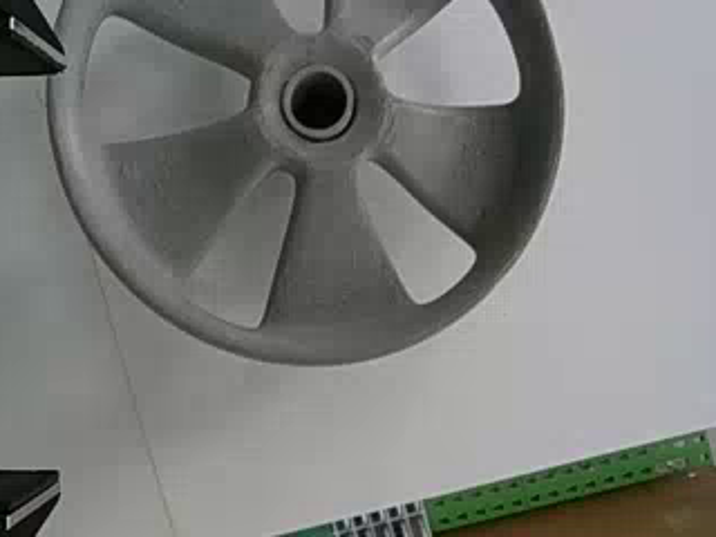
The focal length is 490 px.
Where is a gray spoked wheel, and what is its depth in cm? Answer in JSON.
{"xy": [157, 189], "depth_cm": 27.7}
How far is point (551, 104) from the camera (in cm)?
28.0
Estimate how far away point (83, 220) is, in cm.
25.0
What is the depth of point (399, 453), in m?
0.385
